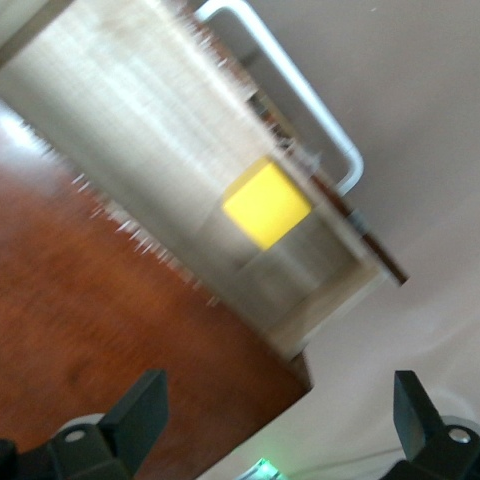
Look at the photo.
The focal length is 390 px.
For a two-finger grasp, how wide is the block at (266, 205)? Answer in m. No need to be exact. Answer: Approximately 0.06 meters.
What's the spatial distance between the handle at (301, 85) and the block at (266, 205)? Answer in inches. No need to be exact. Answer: Roughly 8 inches.
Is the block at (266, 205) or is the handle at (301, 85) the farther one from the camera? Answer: My answer is the handle.
